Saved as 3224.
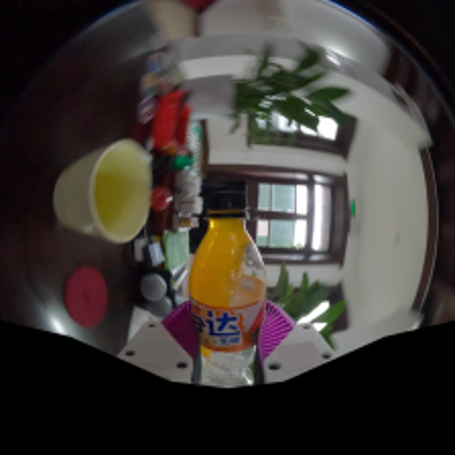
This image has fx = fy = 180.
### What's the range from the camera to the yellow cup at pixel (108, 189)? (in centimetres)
16.9cm

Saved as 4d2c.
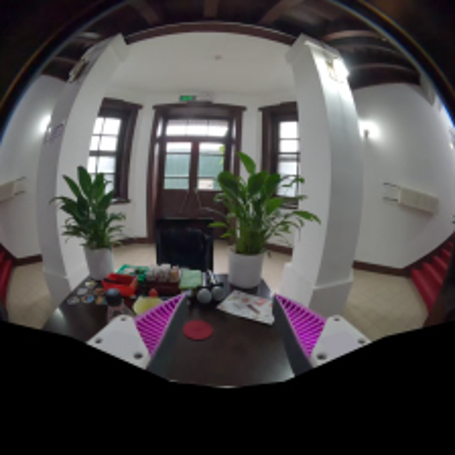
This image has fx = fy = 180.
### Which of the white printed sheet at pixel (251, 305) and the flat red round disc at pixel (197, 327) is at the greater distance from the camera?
The white printed sheet

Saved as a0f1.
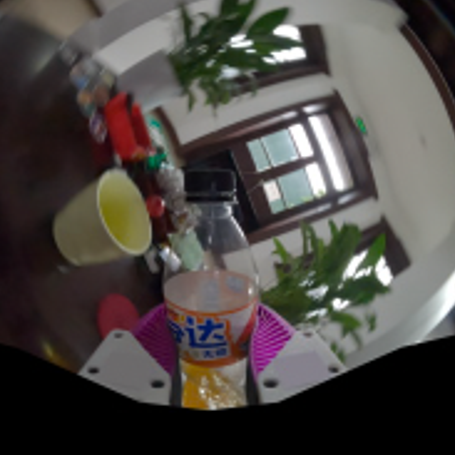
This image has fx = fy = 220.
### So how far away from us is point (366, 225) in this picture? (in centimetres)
314.3cm

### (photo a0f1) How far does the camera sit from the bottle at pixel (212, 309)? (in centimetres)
9.5cm

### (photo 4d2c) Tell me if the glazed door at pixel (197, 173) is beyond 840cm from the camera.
No

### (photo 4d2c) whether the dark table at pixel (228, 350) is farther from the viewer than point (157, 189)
No

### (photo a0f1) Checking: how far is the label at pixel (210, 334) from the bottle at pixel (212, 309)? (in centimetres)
1.5cm

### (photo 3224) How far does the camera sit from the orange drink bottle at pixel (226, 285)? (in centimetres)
9.7cm

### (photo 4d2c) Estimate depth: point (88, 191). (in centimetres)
57.8cm

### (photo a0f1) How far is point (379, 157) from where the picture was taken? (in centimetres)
287.5cm

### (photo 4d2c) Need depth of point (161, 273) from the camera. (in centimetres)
68.8cm

